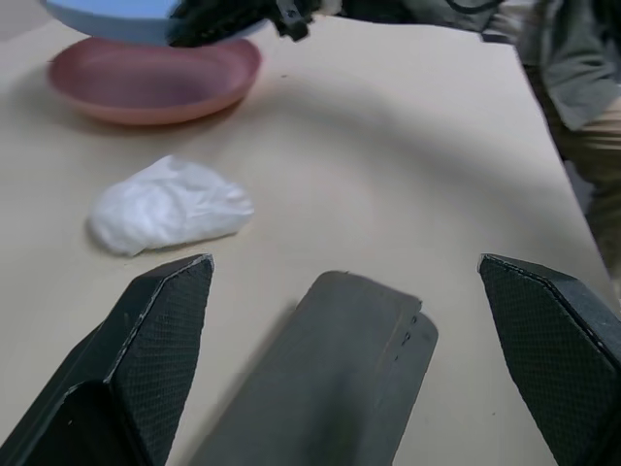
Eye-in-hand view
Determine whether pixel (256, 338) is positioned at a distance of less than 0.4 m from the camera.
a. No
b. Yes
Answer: b. Yes
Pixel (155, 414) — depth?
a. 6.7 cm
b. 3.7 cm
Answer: a. 6.7 cm
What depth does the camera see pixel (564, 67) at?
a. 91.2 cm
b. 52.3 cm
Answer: a. 91.2 cm
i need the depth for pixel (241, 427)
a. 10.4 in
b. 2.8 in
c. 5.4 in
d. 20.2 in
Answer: c. 5.4 in
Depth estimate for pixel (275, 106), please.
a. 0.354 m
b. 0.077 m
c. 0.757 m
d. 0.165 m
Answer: a. 0.354 m
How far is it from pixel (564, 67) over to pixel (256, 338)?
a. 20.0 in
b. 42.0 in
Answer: b. 42.0 in
